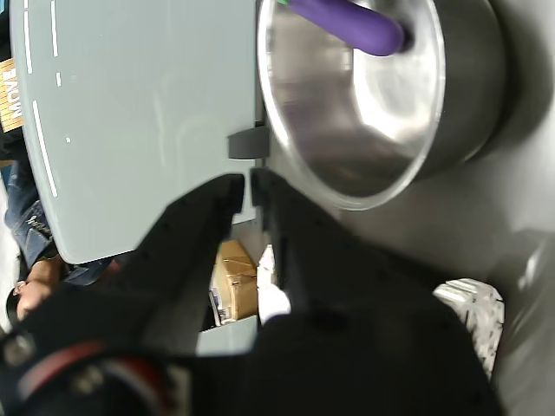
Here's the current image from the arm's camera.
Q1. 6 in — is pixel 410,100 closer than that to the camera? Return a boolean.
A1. False

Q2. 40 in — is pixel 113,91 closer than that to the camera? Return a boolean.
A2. True

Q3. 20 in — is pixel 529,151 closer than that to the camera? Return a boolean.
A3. True

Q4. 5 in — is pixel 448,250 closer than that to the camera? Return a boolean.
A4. False

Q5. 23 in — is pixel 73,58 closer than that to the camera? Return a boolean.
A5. True

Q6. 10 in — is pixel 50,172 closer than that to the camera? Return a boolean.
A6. False

